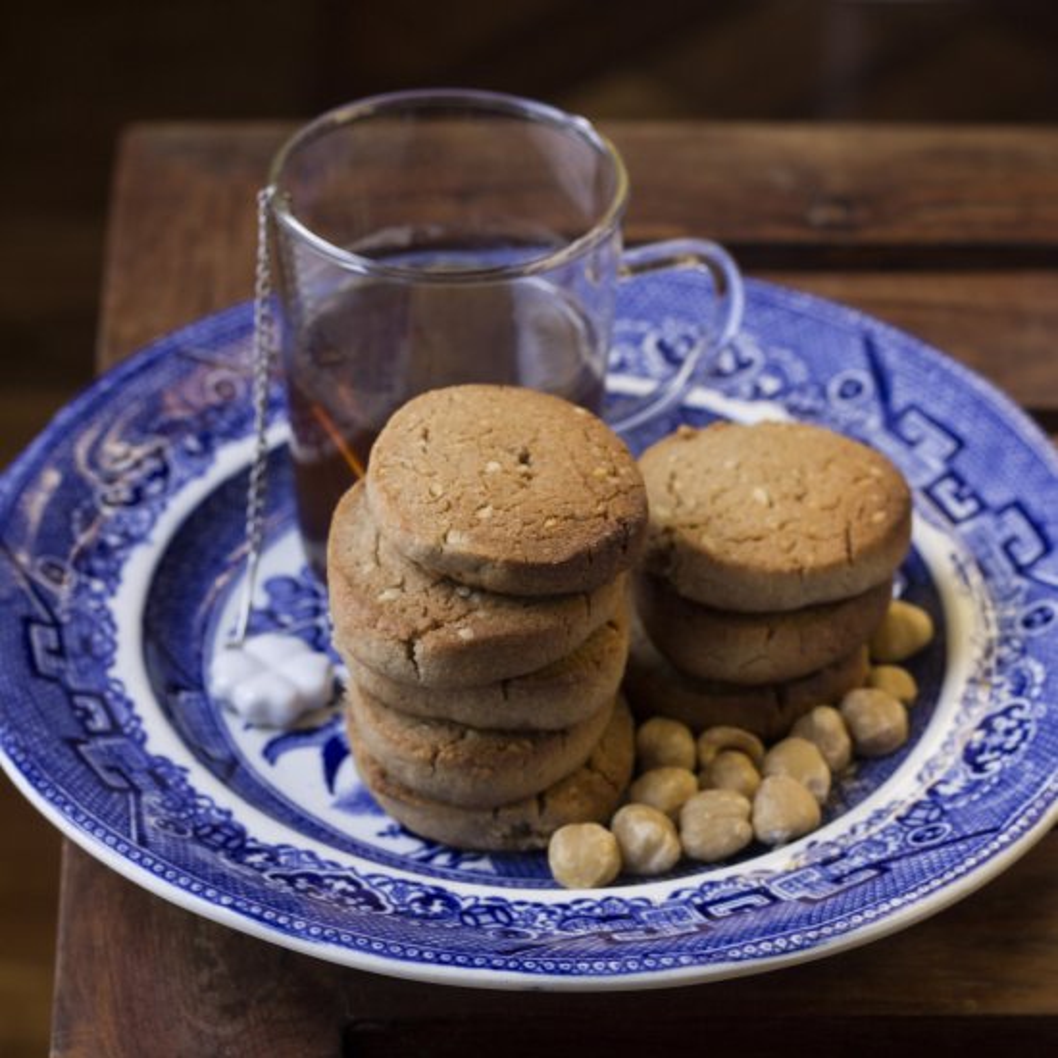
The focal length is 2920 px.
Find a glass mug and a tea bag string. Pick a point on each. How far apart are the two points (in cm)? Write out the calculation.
Glass mug: pixel (453, 272), depth ~ 49.0 cm
Tea bag string: pixel (258, 420), depth ~ 54.3 cm
Offset across the image ~ 4.4 cm
Depth offset = 54.3 - 49.0 = 5.3 cm
Straight-line distance = sqrt(offset across the image**2 + depth offset**2) = sqrt(4.4**2 + 5.3**2) = 6.9 cm
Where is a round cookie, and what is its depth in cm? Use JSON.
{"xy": [443, 614], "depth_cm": 45.3}
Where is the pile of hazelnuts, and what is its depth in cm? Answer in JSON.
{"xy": [745, 774], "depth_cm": 49.2}
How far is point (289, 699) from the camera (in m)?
0.508
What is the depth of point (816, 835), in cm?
48.2
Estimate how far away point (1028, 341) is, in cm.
60.5
